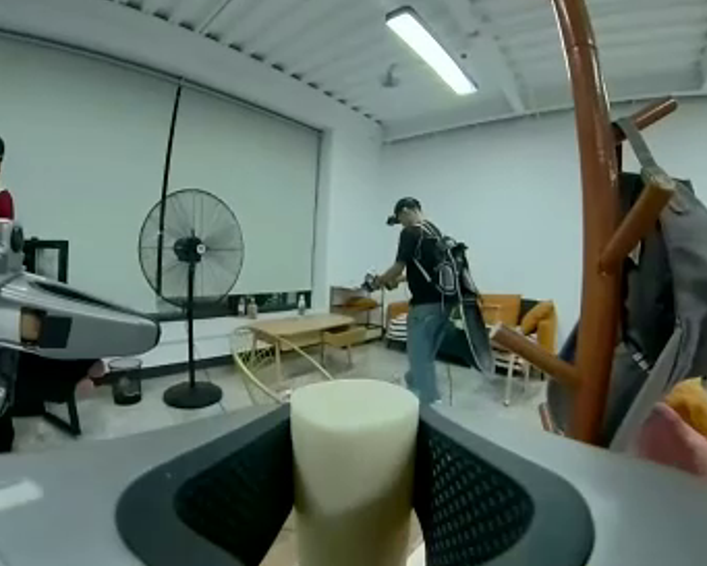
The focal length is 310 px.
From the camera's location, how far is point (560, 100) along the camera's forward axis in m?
2.399

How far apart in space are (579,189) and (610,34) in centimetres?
143.3

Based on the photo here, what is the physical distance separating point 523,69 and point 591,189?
3080 millimetres

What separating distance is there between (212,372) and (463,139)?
11.638ft

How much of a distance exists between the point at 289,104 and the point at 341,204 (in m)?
1.235

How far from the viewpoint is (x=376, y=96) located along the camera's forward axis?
3114 mm

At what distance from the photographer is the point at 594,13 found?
1389 millimetres

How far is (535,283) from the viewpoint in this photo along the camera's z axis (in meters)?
2.886

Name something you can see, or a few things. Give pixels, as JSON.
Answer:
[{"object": "grey bag", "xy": [689, 276]}]

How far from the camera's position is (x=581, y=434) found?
0.738 ft

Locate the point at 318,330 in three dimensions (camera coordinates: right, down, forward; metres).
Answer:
(-0.277, 0.378, 2.447)

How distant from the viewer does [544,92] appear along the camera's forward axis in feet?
8.176

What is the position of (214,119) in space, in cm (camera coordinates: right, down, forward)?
(-128.7, -148.0, 249.8)

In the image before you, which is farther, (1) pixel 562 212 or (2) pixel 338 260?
(2) pixel 338 260

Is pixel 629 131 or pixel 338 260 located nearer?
pixel 629 131

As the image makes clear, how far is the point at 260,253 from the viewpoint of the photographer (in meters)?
3.078

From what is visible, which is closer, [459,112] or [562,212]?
[562,212]

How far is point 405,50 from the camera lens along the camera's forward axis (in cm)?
225.4
